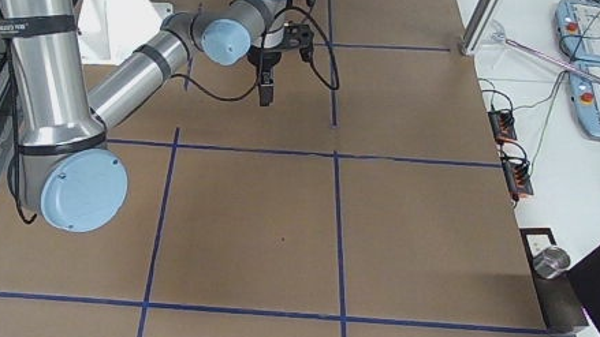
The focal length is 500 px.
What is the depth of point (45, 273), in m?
1.062
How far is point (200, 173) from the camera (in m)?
1.205
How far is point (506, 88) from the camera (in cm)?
150.3
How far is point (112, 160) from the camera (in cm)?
67.6
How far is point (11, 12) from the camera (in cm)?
61.0
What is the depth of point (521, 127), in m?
1.416
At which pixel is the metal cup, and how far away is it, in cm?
(548, 262), 108.6 cm
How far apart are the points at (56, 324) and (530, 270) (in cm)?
99.2
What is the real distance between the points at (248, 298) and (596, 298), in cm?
65.3
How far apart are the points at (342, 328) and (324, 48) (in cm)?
80.6
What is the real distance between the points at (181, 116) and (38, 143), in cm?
68.2
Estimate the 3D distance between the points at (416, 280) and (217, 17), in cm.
66.8
